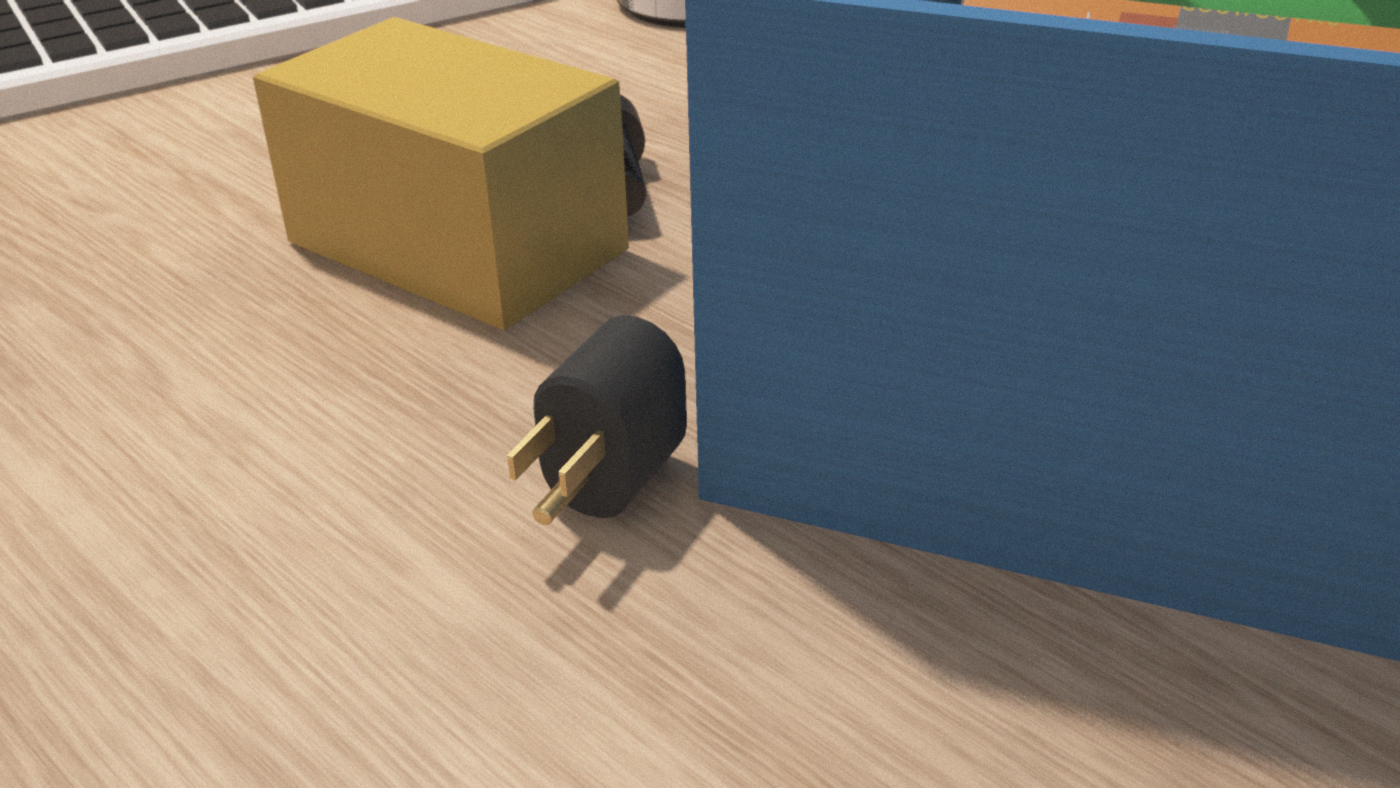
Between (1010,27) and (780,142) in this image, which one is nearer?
(1010,27)

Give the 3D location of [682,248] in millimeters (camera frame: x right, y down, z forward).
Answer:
(-5, -43, 419)

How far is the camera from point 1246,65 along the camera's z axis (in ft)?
0.742

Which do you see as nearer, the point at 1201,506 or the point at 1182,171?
the point at 1182,171

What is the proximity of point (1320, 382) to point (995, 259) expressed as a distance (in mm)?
61

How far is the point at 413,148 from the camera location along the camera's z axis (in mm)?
368

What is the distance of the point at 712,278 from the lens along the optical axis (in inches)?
11.33

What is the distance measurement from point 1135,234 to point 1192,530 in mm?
66

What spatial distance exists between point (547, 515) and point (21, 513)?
0.127 m

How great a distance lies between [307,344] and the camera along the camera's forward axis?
381 millimetres

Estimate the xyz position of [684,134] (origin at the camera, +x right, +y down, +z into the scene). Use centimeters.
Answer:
(-0.5, -8.9, 48.4)

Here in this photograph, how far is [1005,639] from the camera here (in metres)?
0.285

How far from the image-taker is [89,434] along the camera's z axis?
34.9 cm

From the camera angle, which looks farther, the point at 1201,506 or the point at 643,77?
the point at 643,77

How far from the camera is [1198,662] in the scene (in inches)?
10.99

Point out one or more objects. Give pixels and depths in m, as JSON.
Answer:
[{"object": "block", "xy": [448, 166], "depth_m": 0.363}]

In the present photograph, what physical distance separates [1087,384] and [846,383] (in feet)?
0.159

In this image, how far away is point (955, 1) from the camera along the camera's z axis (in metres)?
0.467
